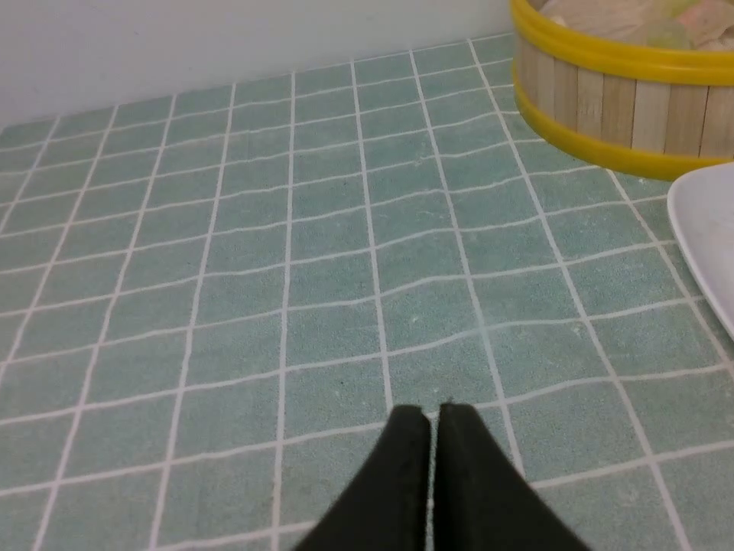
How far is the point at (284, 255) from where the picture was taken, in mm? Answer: 391
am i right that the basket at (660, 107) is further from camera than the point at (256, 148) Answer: No
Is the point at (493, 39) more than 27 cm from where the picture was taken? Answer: Yes
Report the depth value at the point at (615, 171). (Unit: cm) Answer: 39.3
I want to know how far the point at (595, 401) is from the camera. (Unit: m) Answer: 0.275
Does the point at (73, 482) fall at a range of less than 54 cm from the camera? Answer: Yes
